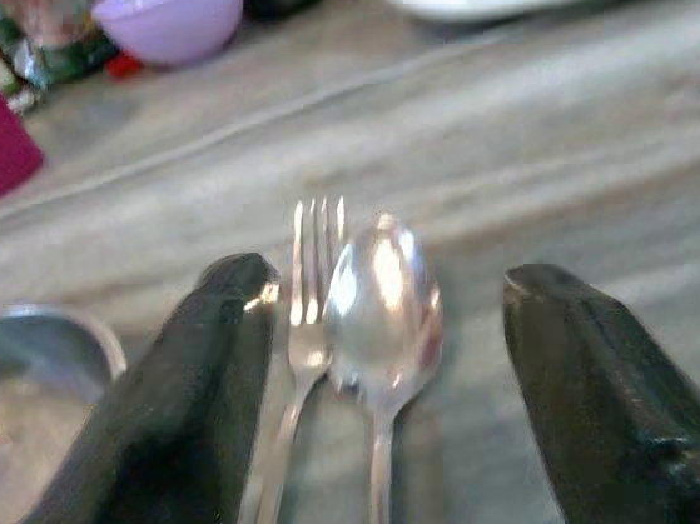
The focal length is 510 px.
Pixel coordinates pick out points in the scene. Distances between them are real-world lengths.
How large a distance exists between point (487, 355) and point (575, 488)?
2.72 inches

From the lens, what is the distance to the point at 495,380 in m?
0.136

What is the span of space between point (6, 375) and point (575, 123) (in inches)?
9.19

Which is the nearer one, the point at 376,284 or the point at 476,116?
the point at 376,284

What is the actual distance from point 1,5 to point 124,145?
0.249 meters

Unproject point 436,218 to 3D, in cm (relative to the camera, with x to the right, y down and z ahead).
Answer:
(3.3, -1.7, 19.4)

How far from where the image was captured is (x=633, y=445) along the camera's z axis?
0.060 m

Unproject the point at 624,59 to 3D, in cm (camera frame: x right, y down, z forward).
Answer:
(13.1, -9.7, 23.9)

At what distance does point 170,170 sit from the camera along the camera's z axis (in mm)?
297

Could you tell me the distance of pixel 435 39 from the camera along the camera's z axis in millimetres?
325

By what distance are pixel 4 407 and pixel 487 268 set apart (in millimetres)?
162

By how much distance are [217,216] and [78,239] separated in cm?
8.3

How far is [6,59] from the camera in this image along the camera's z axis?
498 mm

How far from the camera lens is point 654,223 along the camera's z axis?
0.525ft

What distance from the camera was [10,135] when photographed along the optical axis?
357mm

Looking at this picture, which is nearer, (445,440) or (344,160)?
(445,440)

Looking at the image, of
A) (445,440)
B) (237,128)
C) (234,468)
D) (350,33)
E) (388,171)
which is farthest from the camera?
(350,33)

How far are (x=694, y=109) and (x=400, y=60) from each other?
0.172 m

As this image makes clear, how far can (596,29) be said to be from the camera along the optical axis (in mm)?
269

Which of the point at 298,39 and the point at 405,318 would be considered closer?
the point at 405,318

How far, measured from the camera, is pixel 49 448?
0.509ft

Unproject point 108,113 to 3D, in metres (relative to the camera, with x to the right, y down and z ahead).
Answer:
(-0.195, -0.120, 0.415)

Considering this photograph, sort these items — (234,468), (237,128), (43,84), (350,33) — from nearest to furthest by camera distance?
(234,468)
(237,128)
(350,33)
(43,84)
